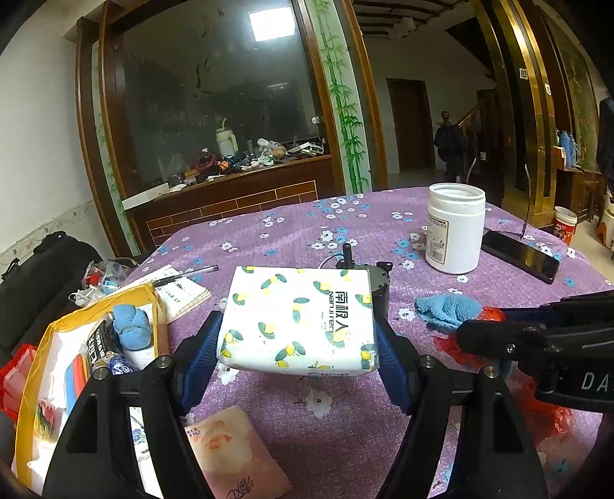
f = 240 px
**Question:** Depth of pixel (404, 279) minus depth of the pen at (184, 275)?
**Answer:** approx. -10.3 centimeters

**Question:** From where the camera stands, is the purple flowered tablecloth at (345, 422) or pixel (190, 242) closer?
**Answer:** the purple flowered tablecloth at (345, 422)

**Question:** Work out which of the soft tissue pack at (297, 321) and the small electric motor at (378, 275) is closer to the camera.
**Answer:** the soft tissue pack

